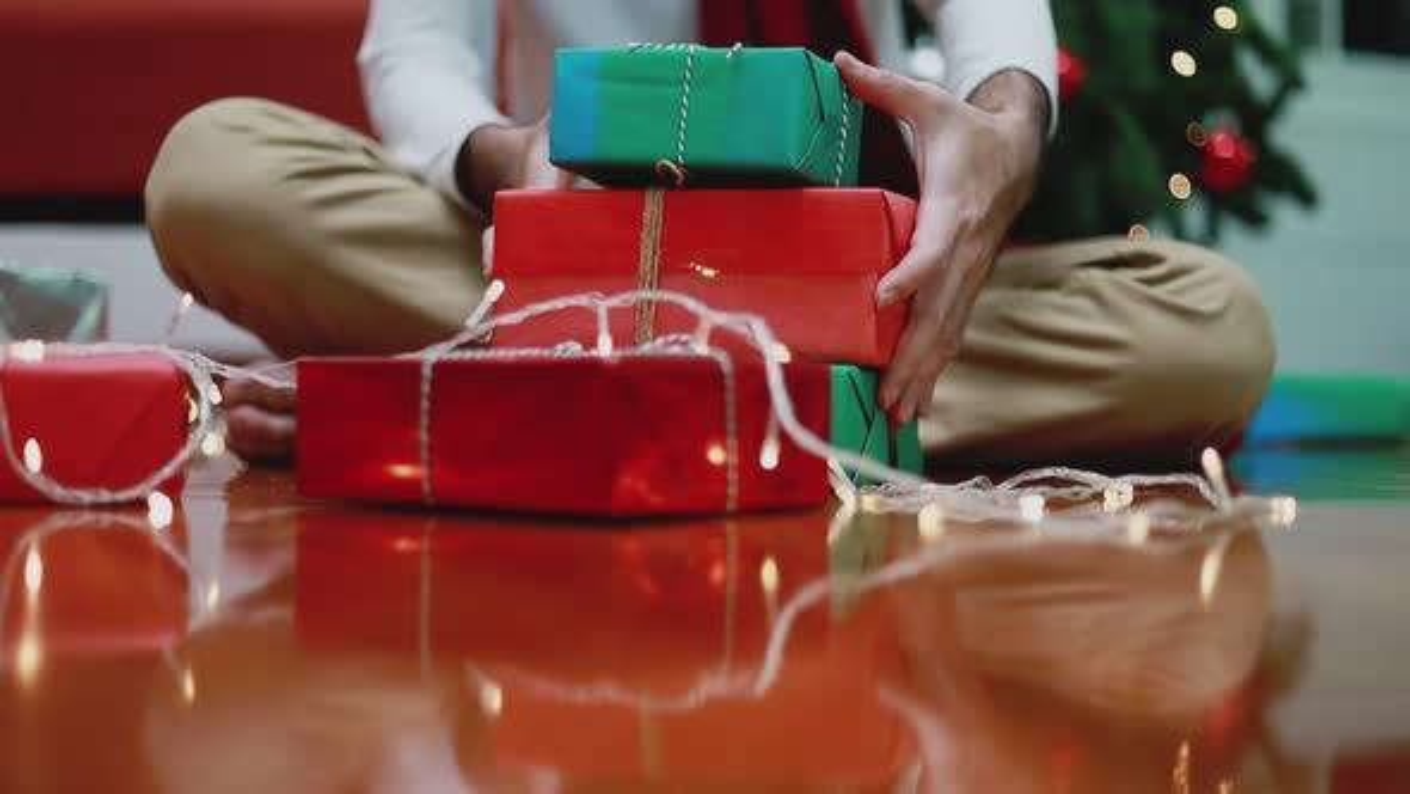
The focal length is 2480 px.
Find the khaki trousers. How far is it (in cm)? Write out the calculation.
Location: (414, 281)
Edge pixels: (146, 204), (1265, 386)
Apparent size = √((1265 - 146)² + (386 - 204)²) = 1134 px
Actual size ≈ 78.7 cm
Depth = focal length · actual size / apparent size = 2480 · 78.7 / 1134 = 172.1 cm
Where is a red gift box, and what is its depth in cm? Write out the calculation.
Location: (555, 436)
Edge pixels: (302, 426), (823, 431)
Apparent size = √((823 - 302)² + (431 - 426)²) = 521 px
Actual size ≈ 27.2 cm
Depth = focal length · actual size / apparent size = 2480 · 27.2 / 521 = 129.5 cm
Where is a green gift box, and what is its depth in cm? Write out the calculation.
Location: (703, 118)
Edge pixels: (553, 108), (859, 125)
Apparent size = √((859 - 553)² + (125 - 108)²) = 306 px
Actual size ≈ 17.4 cm
Depth = focal length · actual size / apparent size = 2480 · 17.4 / 306 = 141.0 cm
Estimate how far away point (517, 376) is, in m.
1.28
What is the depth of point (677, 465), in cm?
129.0
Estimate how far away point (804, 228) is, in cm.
142.5
